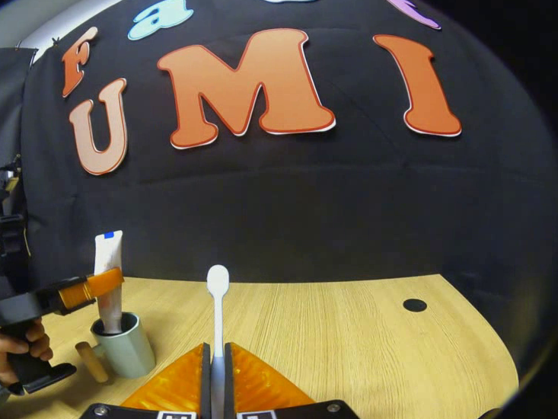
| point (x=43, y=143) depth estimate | 57 cm. |
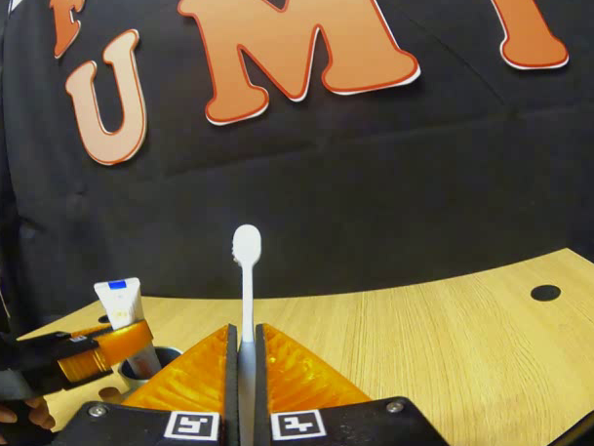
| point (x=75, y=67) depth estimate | 54 cm. |
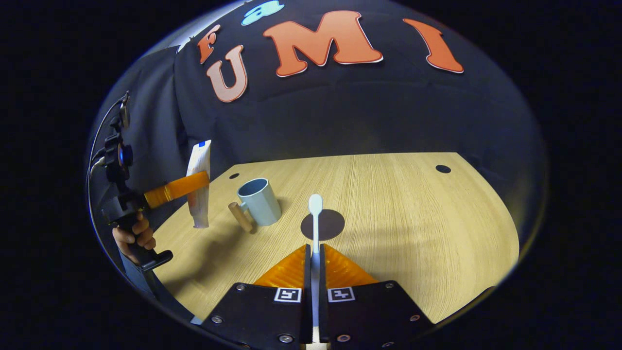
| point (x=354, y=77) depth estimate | 36 cm. |
